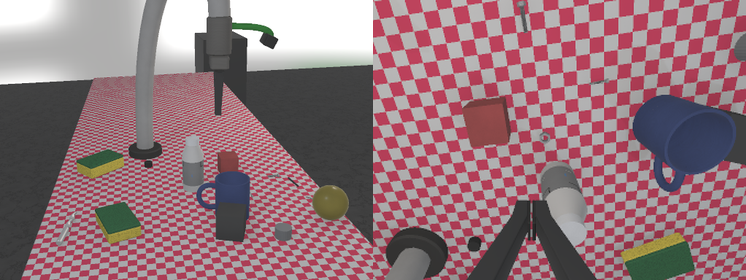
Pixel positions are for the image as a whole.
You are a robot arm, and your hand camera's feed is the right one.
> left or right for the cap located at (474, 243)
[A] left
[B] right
A
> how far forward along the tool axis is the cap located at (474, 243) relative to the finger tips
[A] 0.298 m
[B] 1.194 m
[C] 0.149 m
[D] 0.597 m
C
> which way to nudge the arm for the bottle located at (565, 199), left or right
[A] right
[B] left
A
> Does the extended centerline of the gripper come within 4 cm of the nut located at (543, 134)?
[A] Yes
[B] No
A
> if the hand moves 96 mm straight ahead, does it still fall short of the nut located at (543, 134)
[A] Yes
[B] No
A
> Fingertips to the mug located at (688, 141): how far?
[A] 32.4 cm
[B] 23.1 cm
B
